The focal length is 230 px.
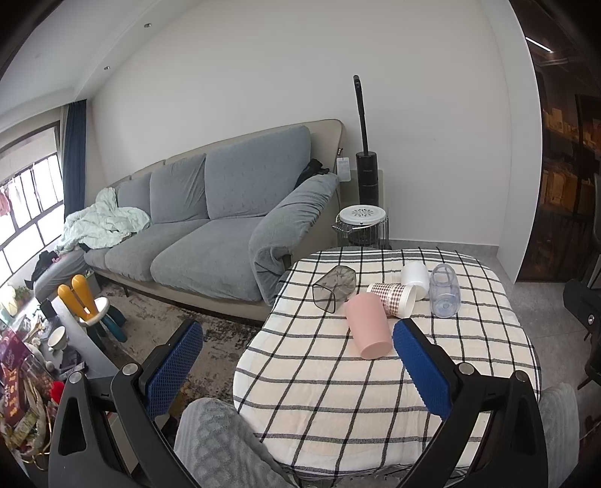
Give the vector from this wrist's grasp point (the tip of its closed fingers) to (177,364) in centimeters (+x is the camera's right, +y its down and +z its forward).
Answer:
(-5.0, 1.1, -5.1)

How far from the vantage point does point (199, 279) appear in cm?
90.5

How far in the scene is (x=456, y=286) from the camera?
38.6cm

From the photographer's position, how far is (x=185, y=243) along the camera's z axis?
1.129 m

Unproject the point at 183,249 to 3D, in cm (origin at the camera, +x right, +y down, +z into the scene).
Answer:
(-57.4, -2.6, 105.7)

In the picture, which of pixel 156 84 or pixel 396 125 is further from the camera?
pixel 156 84

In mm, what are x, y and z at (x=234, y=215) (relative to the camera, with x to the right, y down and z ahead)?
(-392, -244, 1390)

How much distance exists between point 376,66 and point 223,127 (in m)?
1.151

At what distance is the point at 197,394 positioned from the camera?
2.574 feet

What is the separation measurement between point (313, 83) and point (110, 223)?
200.5 centimetres

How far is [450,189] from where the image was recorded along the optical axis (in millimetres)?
1194

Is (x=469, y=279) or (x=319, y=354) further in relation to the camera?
(x=469, y=279)

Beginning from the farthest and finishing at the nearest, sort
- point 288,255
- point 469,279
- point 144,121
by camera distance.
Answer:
point 144,121 > point 288,255 > point 469,279

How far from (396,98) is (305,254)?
109.6 cm

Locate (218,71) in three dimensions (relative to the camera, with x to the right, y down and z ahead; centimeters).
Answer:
(-58.5, -135.9, 123.1)

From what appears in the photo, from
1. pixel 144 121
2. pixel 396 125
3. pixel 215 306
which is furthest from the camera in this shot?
pixel 144 121

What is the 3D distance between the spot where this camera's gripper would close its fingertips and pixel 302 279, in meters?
0.469

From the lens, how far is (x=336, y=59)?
100.3cm

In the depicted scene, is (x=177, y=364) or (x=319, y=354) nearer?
(x=177, y=364)

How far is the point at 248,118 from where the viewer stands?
1381 millimetres

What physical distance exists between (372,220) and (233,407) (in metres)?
0.702

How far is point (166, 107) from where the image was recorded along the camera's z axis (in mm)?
1512

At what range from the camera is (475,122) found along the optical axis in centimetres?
90.6

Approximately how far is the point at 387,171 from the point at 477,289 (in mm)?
1058

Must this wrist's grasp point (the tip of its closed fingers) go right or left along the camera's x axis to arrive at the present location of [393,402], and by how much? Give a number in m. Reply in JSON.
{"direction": "right", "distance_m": 0.146}

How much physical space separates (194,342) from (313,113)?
4.852 feet

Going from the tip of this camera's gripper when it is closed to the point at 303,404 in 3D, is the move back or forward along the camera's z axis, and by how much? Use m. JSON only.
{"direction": "forward", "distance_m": 0.175}
